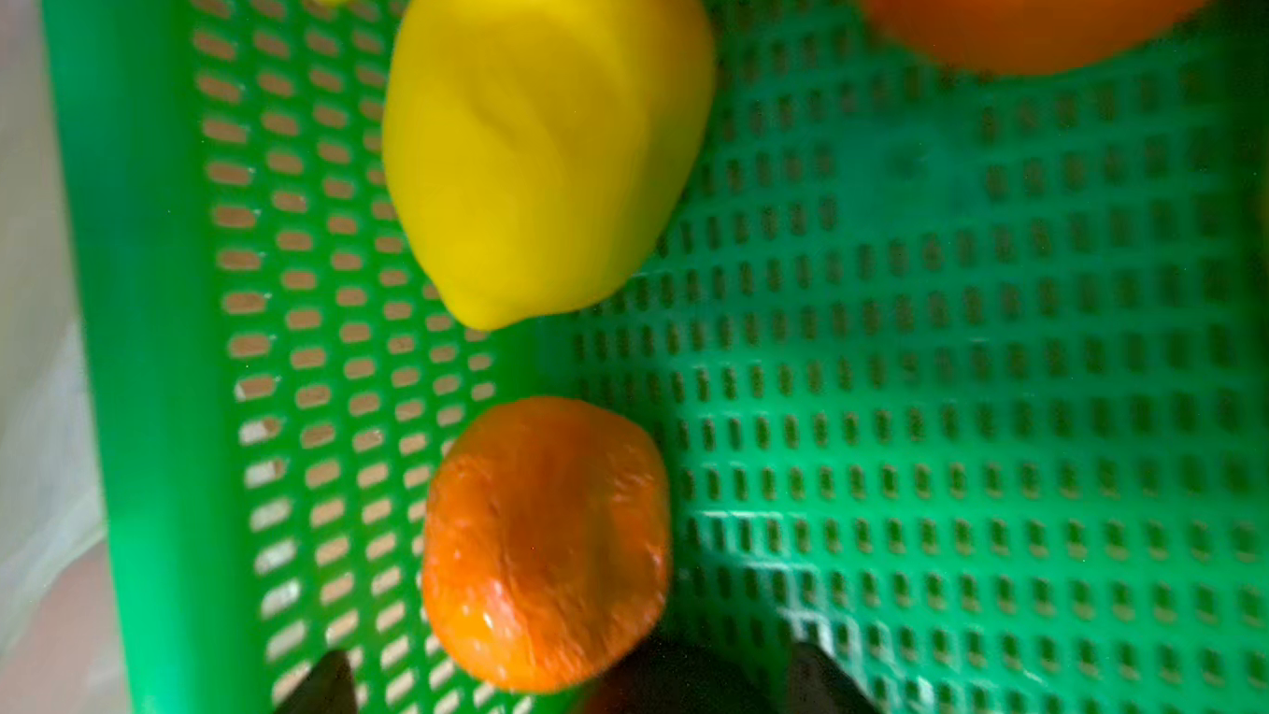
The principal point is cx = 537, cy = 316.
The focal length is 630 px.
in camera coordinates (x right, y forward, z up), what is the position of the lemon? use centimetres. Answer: (-0.4, 11.0, 3.7)
